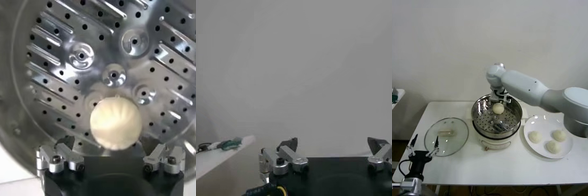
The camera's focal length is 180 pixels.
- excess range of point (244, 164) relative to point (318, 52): 0.13 meters
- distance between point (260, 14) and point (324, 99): 0.41 meters
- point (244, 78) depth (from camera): 0.75 meters
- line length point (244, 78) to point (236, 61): 0.07 meters
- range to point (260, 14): 0.70 meters
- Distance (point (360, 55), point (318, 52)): 0.16 meters
